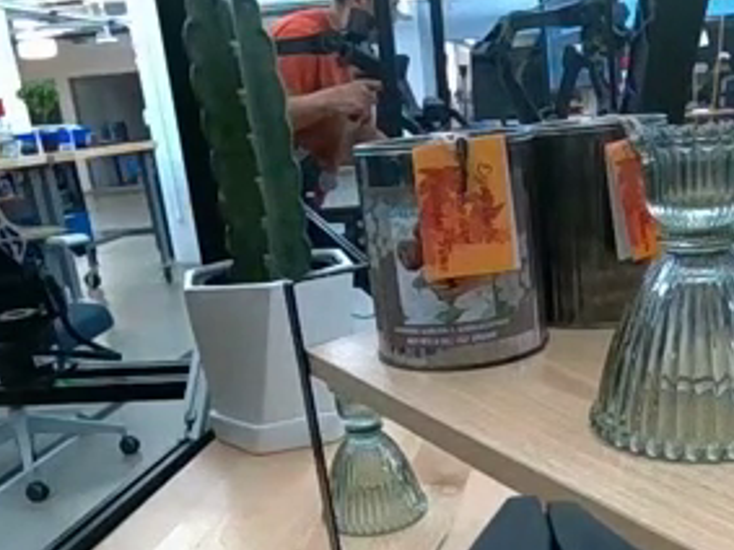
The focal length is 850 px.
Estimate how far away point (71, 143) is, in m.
4.26
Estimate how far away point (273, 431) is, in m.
0.67
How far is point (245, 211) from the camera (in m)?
0.64
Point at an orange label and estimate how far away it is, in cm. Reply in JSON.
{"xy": [460, 164], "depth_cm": 31.0}
